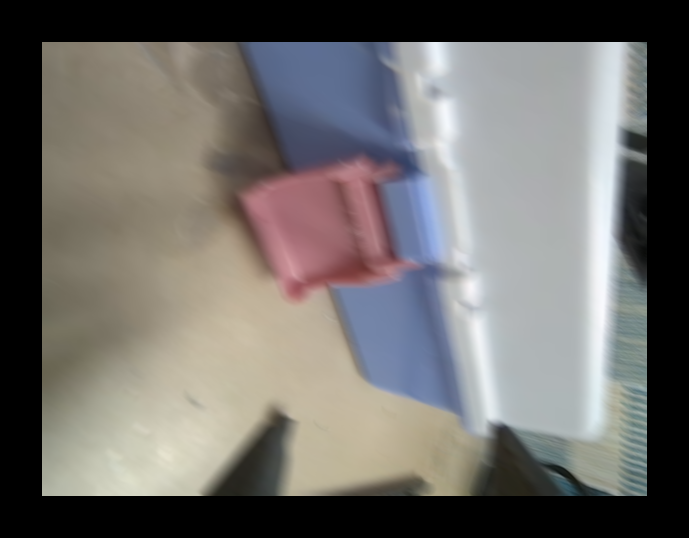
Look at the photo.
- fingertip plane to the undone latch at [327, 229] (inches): 2.3
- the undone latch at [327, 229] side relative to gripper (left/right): left
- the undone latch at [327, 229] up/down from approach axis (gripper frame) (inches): up by 1.3
